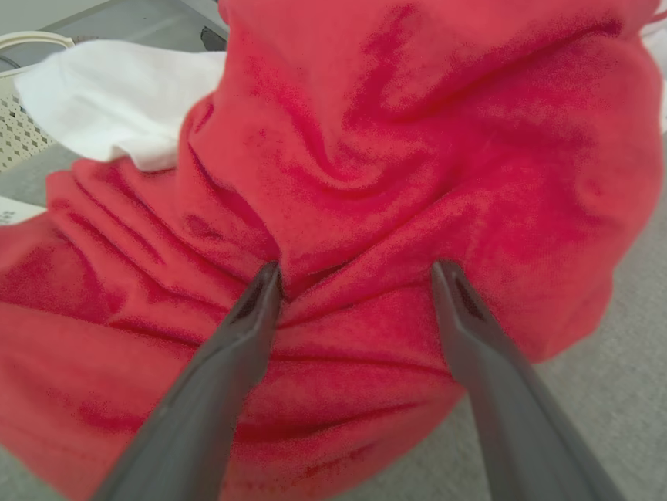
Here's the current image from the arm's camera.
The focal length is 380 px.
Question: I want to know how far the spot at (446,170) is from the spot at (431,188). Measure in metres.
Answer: 0.006 metres

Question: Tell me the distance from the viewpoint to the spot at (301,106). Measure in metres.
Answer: 0.102 metres

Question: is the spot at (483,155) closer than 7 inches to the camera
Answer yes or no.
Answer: Yes

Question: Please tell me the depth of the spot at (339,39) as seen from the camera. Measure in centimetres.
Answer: 9.1 centimetres

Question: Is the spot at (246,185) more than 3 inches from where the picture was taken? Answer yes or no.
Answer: Yes

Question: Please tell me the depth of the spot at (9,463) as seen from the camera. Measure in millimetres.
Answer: 91 millimetres

